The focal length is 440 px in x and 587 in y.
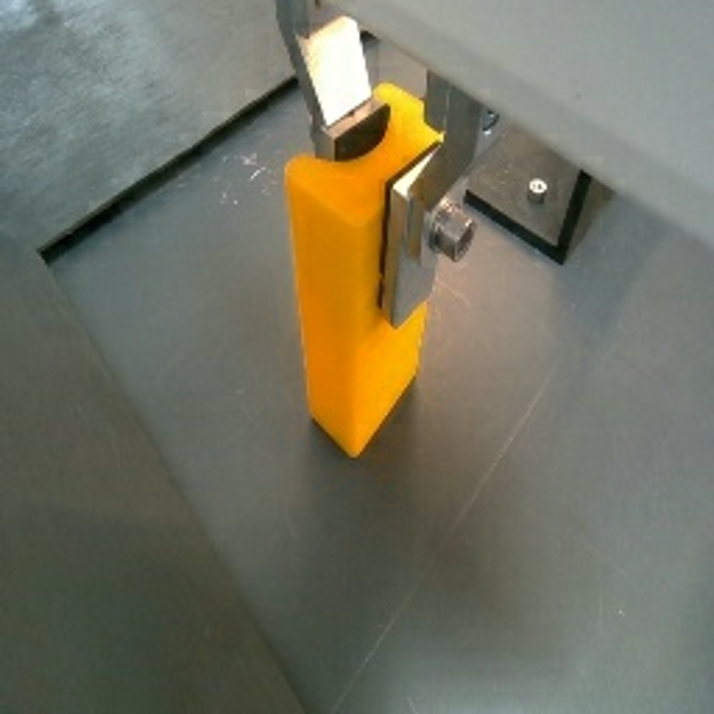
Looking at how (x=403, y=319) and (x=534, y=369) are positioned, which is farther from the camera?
(x=534, y=369)

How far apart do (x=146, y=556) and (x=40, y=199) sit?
19.9 cm

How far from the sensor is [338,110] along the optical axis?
127 millimetres

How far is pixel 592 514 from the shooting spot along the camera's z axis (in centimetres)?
17.6

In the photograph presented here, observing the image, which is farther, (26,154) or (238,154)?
(238,154)

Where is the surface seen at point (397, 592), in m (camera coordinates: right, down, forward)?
(0.019, 0.067, 0.166)

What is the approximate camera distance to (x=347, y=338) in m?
0.149

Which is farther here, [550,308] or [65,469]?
[550,308]

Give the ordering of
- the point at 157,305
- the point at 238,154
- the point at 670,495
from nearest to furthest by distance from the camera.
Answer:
1. the point at 670,495
2. the point at 157,305
3. the point at 238,154

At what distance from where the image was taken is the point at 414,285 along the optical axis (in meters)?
0.140

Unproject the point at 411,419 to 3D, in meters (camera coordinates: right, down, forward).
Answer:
(0.029, 0.021, 0.201)

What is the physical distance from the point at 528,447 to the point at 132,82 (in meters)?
0.289

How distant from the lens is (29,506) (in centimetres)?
13.6

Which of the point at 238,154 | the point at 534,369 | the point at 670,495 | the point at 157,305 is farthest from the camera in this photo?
the point at 238,154

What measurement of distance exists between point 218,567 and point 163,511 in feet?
0.089

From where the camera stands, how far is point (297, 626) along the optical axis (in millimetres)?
162

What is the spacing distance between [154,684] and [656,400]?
21.8 centimetres

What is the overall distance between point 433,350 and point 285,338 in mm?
76

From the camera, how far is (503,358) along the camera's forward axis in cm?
21.4

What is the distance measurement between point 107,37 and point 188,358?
0.583 feet

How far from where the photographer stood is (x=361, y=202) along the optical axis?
0.396 ft

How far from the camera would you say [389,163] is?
0.421 ft

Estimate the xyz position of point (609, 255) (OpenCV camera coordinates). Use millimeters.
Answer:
(147, -44, 244)
